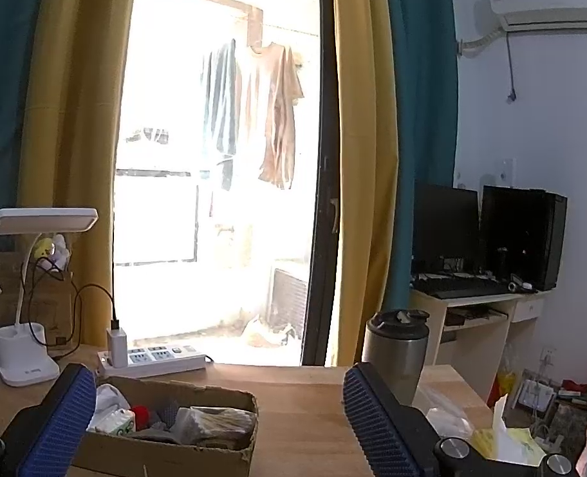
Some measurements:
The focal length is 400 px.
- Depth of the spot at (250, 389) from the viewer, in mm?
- ~613 millimetres.
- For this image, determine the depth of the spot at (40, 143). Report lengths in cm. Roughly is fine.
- ~66 centimetres.
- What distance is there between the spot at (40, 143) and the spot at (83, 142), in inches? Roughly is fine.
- ~4 inches.
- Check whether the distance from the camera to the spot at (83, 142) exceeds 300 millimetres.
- Yes.
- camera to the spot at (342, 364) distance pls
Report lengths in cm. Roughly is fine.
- ~121 centimetres.
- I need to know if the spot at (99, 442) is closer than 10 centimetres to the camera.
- No.
